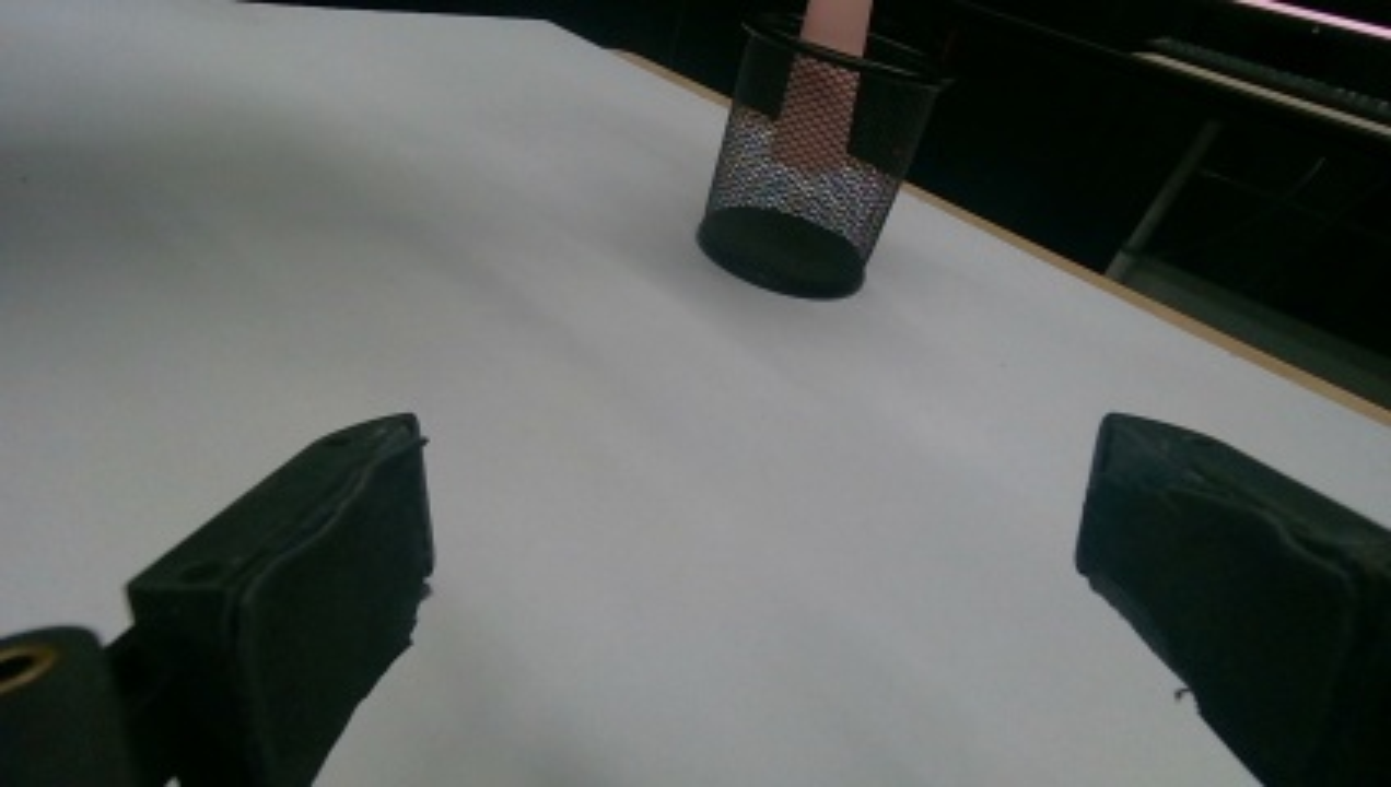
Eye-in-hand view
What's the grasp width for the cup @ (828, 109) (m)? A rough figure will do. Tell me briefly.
Measured across, the cup @ (828, 109) comes to 0.08 m.
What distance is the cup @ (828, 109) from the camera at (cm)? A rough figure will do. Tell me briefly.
From where the picture was taken, the cup @ (828, 109) is about 27 cm away.
